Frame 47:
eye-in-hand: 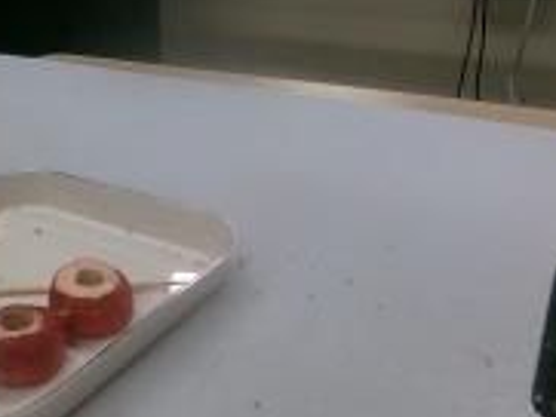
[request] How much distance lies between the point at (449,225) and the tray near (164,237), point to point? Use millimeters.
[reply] 128
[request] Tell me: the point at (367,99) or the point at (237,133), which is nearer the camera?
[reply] point at (237,133)
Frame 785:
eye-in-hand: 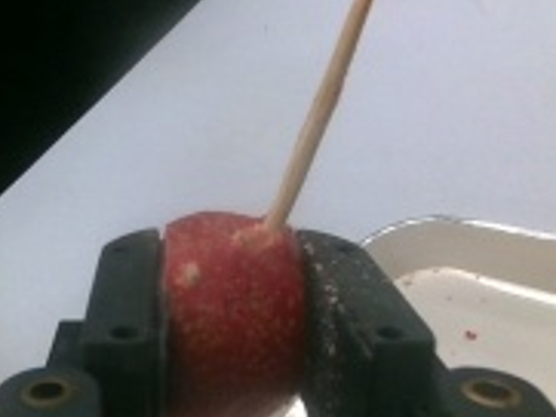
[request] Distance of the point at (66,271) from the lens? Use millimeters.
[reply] 353
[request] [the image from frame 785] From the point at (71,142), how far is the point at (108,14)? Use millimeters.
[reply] 654
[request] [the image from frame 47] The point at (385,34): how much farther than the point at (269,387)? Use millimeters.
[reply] 1356
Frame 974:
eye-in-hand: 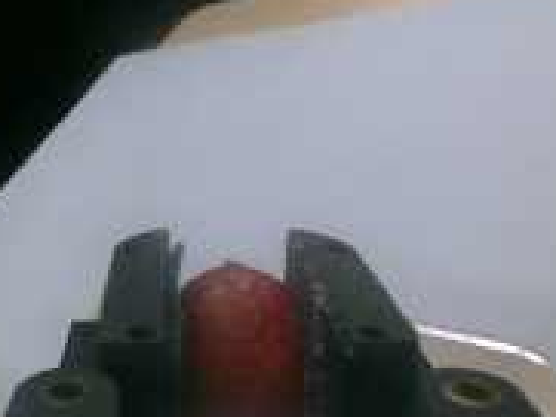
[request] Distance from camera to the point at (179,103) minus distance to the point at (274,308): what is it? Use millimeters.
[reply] 383
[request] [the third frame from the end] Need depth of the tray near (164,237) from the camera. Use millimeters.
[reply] 292
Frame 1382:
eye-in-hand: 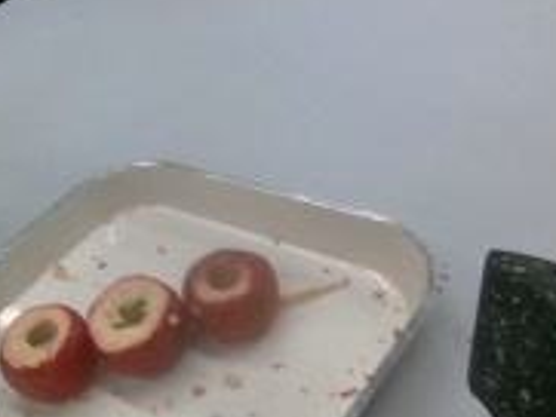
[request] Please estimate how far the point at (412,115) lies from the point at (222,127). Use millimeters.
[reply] 86
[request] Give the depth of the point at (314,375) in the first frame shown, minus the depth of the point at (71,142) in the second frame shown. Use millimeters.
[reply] -268
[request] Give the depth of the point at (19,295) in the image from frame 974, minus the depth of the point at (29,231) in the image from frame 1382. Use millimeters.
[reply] 145
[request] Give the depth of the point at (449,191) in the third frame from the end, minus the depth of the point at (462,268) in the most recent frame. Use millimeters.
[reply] 48
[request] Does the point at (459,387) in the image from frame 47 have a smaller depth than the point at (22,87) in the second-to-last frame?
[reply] yes
